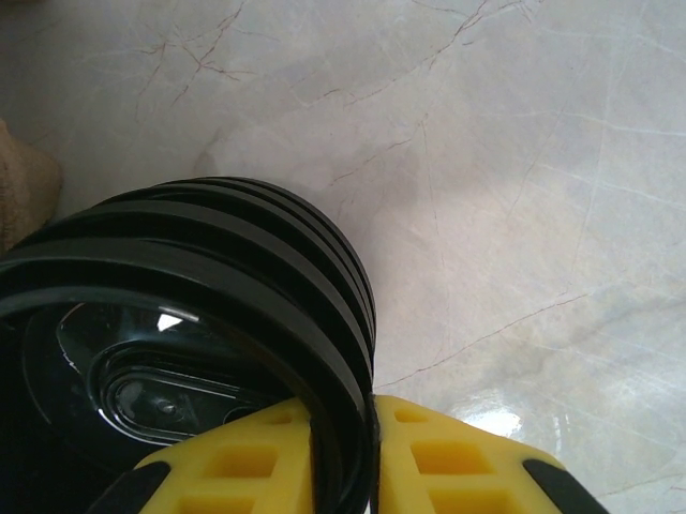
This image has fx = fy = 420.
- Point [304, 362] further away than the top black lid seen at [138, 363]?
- no
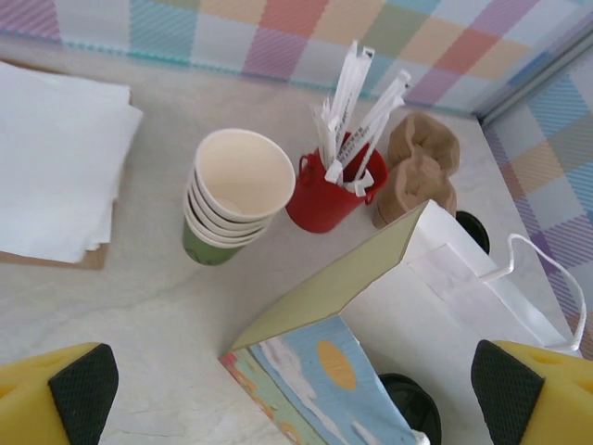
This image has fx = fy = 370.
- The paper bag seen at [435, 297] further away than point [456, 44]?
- no
